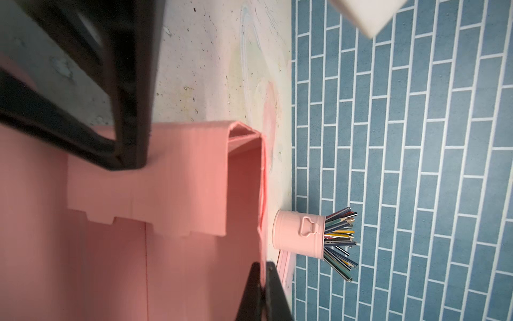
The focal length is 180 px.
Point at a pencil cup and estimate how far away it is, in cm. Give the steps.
Location: (298, 229)
Opposite edges: (272, 230), (323, 237)
Size in pixels = √((323 − 272)² + (237 − 230)²) = 51 px
True size ≈ 11.3 cm
Depth = focal length × true size ÷ size in pixels = 180 × 11.3 ÷ 51 = 39.9 cm
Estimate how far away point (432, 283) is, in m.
0.50
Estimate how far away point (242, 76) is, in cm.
27.8
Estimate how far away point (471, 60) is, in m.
0.41
